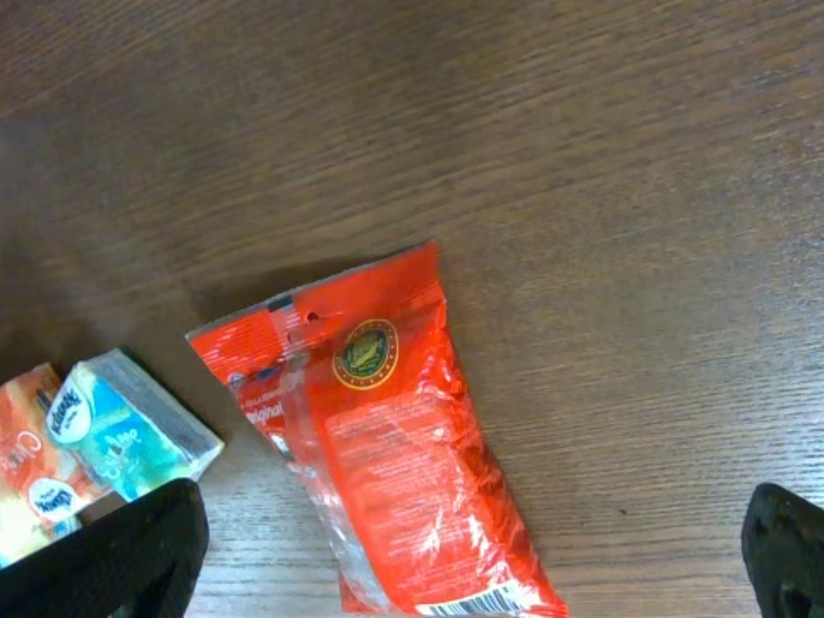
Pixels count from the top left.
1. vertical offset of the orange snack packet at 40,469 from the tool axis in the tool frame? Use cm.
Shift 12.2 centimeters down.
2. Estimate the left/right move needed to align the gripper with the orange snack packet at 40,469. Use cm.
Probably 22.2 centimeters to the left.
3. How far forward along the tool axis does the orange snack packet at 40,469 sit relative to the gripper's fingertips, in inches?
Still 5.9 inches.
